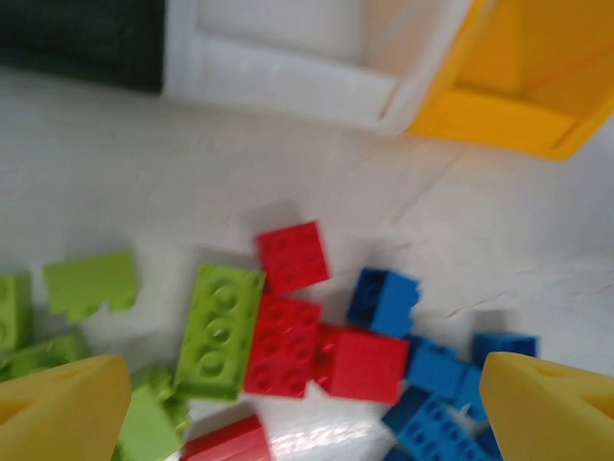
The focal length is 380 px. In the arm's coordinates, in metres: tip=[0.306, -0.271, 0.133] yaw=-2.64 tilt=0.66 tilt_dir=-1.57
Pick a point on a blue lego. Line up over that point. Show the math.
Blue lego: pixel (385, 298)
Where the gripper would land: (232, 325)
Offset right in the picture ≈ 0.072 m
Offset up in the picture ≈ 0.013 m
Picture right, in the arm's axes = (cos(yaw), sin(yaw)) = (cos(-2.64), sin(-2.64)) = (-0.877, -0.481)
Picture up, in the arm's axes = (-sin(yaw), cos(yaw)) = (0.481, -0.877)
Move = offset right × picture right + offset up × picture up = 0.072 × (-0.877, -0.481) + 0.013 × (0.481, -0.877) = (-0.057, -0.046) m
Target = tip + move = (0.306, -0.271) + (-0.057, -0.046) = (0.249, -0.317) m
Distance to move = √((-0.057)² + (-0.046)²) = 0.073 m
Lined up already (within 0.02 m)? 0.073 ≥ 0.02, so no
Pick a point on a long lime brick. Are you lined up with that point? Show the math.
Long lime brick: pixel (212, 365)
Where the gripper would land: (232, 325)
Offset right in the picture ≈ -0.009 m
Offset up in the picture ≈ -0.019 m
Picture right, in the arm's axes = (cos(yaw), sin(yaw)) = (cos(-2.64), sin(-2.64)) = (-0.877, -0.481)
Picture up, in the arm's axes = (-sin(yaw), cos(yaw)) = (0.481, -0.877)
Move = offset right × picture right + offset up × picture up = -0.009 × (-0.877, -0.481) + (-0.019) × (0.481, -0.877) = (-0.001, 0.021) m
Target = tip + move = (0.306, -0.271) + (-0.001, 0.021) = (0.305, -0.250) m
Distance to move = √((-0.001)² + 0.021²) = 0.021 m
Lined up (within 0.02 m)? 0.021 ≥ 0.02, so no
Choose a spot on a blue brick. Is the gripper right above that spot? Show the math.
Blue brick: pixel (436, 370)
Where the gripper would land: (232, 325)
Offset right in the picture ≈ 0.102 m
Offset up in the picture ≈ -0.025 m
Picture right, in the arm's axes = (cos(yaw), sin(yaw)) = (cos(-2.64), sin(-2.64)) = (-0.877, -0.481)
Picture up, in the arm's axes = (-sin(yaw), cos(yaw)) = (0.481, -0.877)
Move = offset right × picture right + offset up × picture up = 0.102 × (-0.877, -0.481) + (-0.025) × (0.481, -0.877) = (-0.101, -0.027) m
Target = tip + move = (0.306, -0.271) + (-0.101, -0.027) = (0.205, -0.298) m
Distance to move = √((-0.101)² + (-0.027)²) = 0.105 m
Lined up (within 0.02 m)? 0.105 ≥ 0.02, so no
